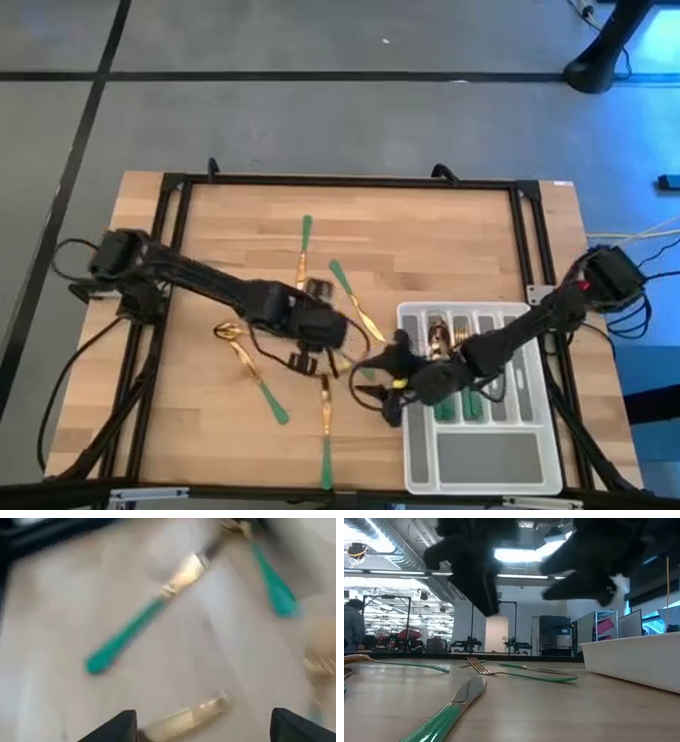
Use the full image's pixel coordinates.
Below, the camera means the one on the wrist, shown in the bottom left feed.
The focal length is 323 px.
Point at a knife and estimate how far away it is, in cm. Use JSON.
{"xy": [184, 720], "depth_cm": 23.1}
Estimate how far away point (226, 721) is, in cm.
22.4
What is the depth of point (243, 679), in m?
0.243
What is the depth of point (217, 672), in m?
0.253
